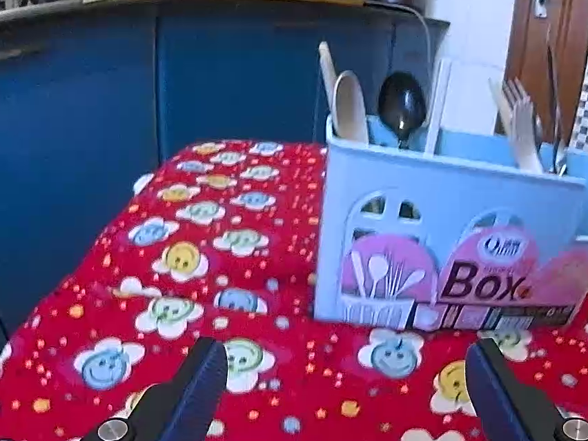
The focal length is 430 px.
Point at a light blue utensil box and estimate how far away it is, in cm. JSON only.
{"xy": [457, 237], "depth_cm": 22.2}
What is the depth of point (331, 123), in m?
0.232
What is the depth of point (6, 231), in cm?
49.1
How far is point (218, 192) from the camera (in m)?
0.388
